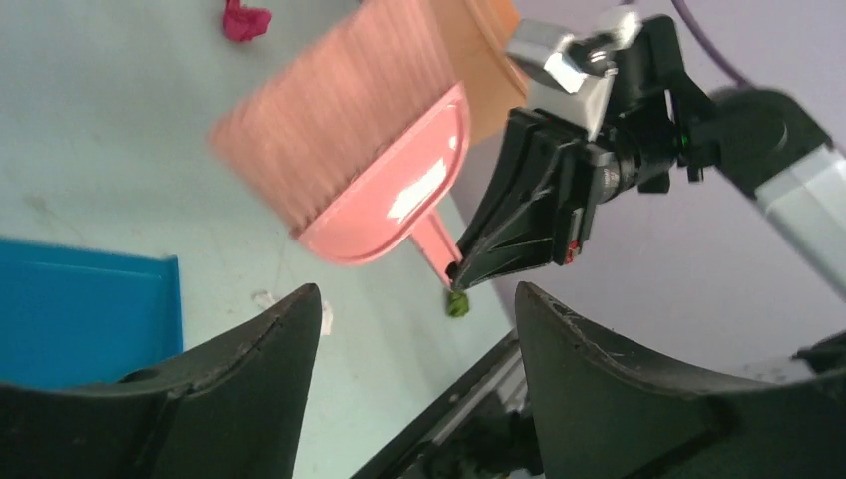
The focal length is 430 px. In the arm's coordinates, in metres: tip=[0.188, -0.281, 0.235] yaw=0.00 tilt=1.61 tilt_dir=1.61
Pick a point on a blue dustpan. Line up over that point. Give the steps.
Blue dustpan: at (89, 301)
Going straight down, the gripper lands at: (139, 431)
Error right in the image ≈ -0.059 m
Error up in the image ≈ 0.060 m
Image right, in the arm's axes = (cos(yaw), sin(yaw)) = (cos(0.00), sin(0.00)) = (1.000, 0.000)
Image up, in the arm's axes = (-sin(yaw), cos(yaw)) = (0.000, 1.000)
Move = error right · image right + error up · image up = -0.059 · (1.000, 0.000) + 0.060 · (0.000, 1.000) = (-0.059, 0.060) m
Target = tip + move = (0.188, -0.281) + (-0.059, 0.060) = (0.129, -0.221) m
Distance to move = √((-0.059)² + 0.060²) = 0.084 m
Lined up to begin with (within 0.02 m)? 0.084 ≥ 0.02, so no
